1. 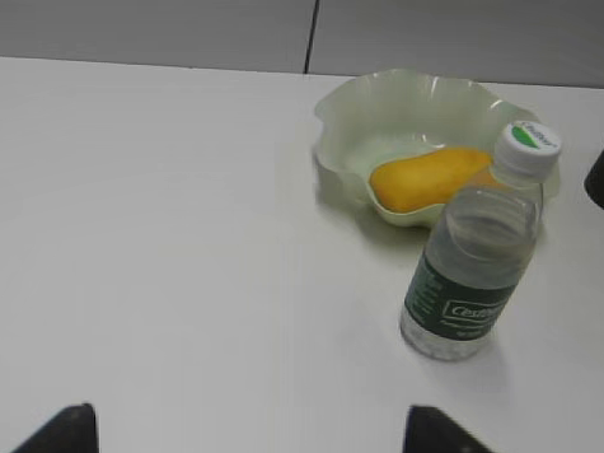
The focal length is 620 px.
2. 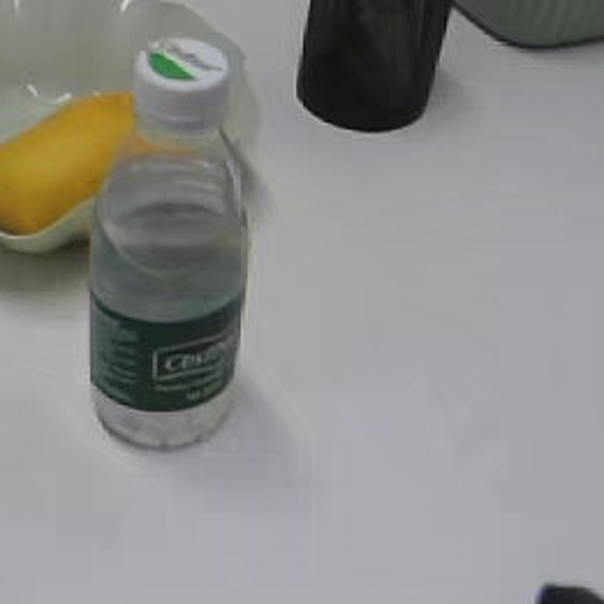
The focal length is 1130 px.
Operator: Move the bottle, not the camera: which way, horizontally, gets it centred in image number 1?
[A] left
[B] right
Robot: A
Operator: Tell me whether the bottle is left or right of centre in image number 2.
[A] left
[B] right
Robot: A
